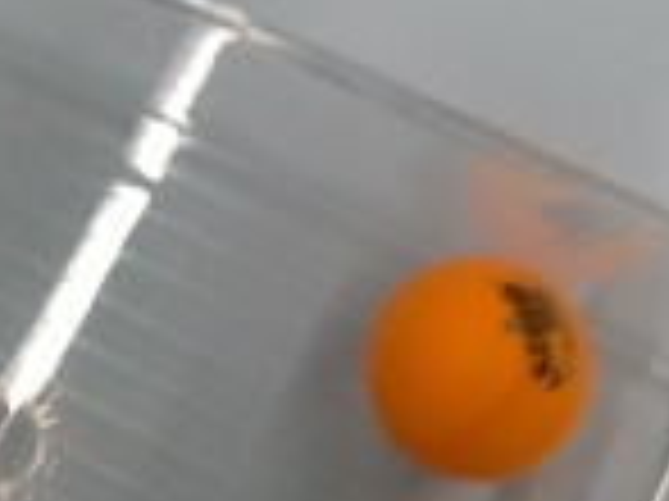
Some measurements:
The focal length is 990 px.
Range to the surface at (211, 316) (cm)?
21.1 cm
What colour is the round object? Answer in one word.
Orange
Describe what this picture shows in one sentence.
An orange ball with dark printed markings sits in a clear plastic container, with a bright strip of glare on the left.
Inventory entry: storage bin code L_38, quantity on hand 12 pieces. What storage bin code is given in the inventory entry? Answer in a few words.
L_38
